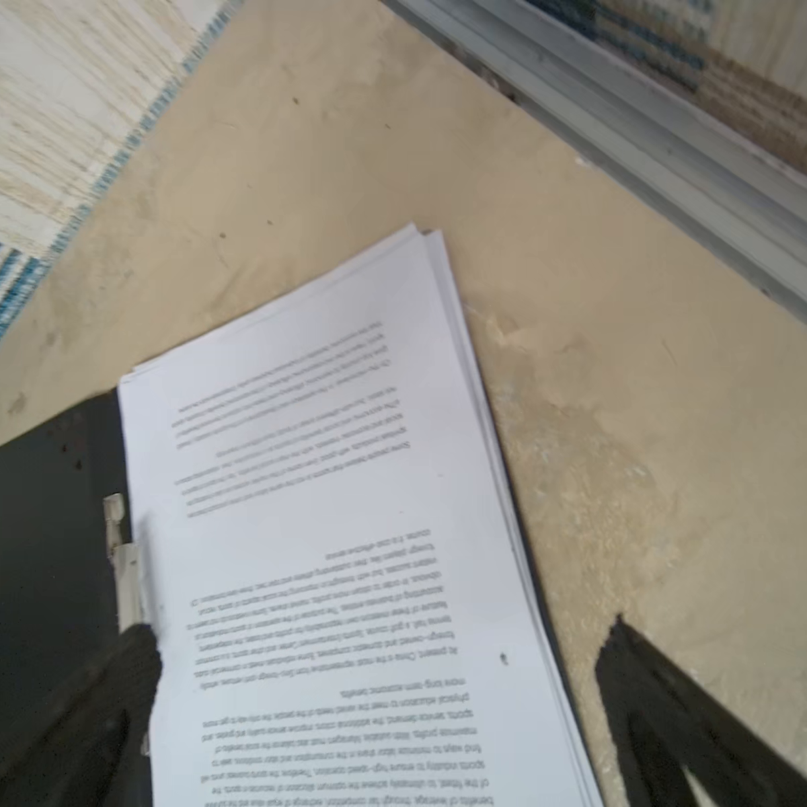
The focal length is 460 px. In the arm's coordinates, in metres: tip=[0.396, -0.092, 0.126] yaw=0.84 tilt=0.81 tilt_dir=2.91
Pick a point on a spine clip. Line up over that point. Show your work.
Spine clip: pixel (122, 552)
Where the gripper would land: (491, 583)
Error right in the image ≈ -0.199 m
Error up in the image ≈ 0.007 m
Image right, in the arm's axes = (cos(yaw), sin(yaw)) = (cos(0.84), sin(0.84)) = (0.667, 0.745)
Image up, in the arm's axes = (-sin(yaw), cos(yaw)) = (-0.745, 0.667)
Move = error right × image right + error up × image up = -0.199 × (0.667, 0.745) + 0.007 × (-0.745, 0.667) = (-0.138, -0.144) m
Target = tip + move = (0.396, -0.092) + (-0.138, -0.144) = (0.258, -0.236) m
Length of the move = √((-0.138)² + (-0.144)²) = 0.199 m
Lined up before moving (within 0.02 m)? 0.199 ≥ 0.02, so no
